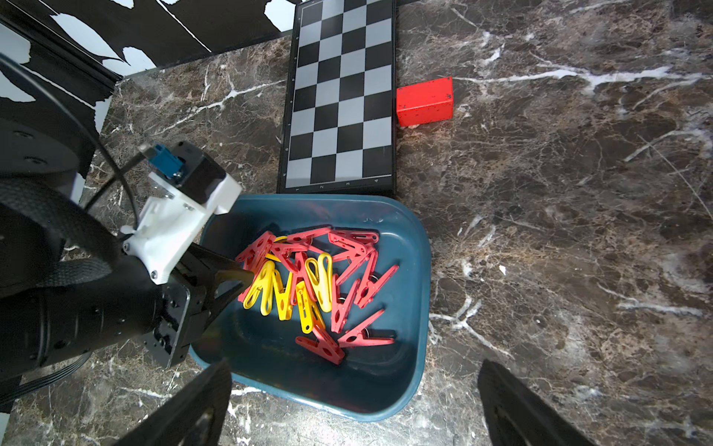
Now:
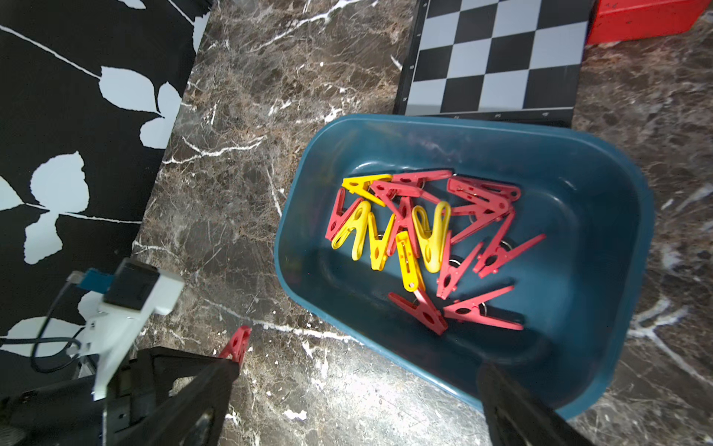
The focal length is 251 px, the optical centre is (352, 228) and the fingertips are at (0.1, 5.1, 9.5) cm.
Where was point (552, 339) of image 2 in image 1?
[413, 343]
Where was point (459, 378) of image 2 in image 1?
[355, 398]
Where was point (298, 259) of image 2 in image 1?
[216, 326]
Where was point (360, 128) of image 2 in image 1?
[255, 205]
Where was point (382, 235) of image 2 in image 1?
[285, 288]
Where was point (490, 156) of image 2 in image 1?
[352, 213]
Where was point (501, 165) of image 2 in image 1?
[360, 218]
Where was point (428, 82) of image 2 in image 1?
[299, 161]
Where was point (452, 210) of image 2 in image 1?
[333, 258]
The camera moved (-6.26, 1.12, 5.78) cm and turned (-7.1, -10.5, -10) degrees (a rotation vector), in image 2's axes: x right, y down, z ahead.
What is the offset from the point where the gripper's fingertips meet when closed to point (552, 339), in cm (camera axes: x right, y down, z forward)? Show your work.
In image 1: (413, 343)
Lens distortion: small
With the camera's turn undone = (413, 343) rotated by (7.1, 10.5, 10) degrees = (441, 325)
Shift in x = 441 − 552 = -111 px
Pixels from centre = 441 − 352 = 89 px
Depth = (focal length × move right − pixels from centre × move ahead) ÷ shift = (251 × (-6.26) − 89 × 5.78) ÷ (-111) = (-1571.26 − 514.42) ÷ (-111) = -2085.68 ÷ (-111) = 18.8 cm
Right of the camera ≈ 15.1 cm
Down from the camera ≈ 7.7 cm
From the fingertips = (right, down, depth) − fingertips = (15.1, 7.7, 18.8) − (0.1, 5.1, 9.5) = (15.0, 2.6, 9.3) cm
Between the fingers? no
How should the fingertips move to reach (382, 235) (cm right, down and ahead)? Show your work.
In image 1: (285, 288)
Lens distortion: small
With the camera's turn undone = (285, 288) rotated by (7.1, 10.5, 10) degrees = (327, 247)
Shift in x = 327 − 382 = -55 px
Pixels from centre = 327 − 352 = -25 px
Depth = (focal length × move right − pixels from centre × move ahead) ÷ shift = (251 × (-6.26) − (-25) × 5.78) ÷ (-55) = (-1571.26 − (-144.5)) ÷ (-55) = -1426.76 ÷ (-55) = 25.9 cm
Right of the camera = (x − centre x) × depth ÷ focal length = (382 − 352) × 25.9 ÷ 251 = 3.1 cm
Down from the camera = (y − centre y) × depth ÷ focal length = (235 − 228) × 25.9 ÷ 251 = 0.7 cm
From the fingertips = (right, down, depth) − fingertips = (3.1, 0.7, 25.9) − (0.1, 5.1, 9.5) = (3.0, -4.4, 16.4) cm
Between the fingers? no
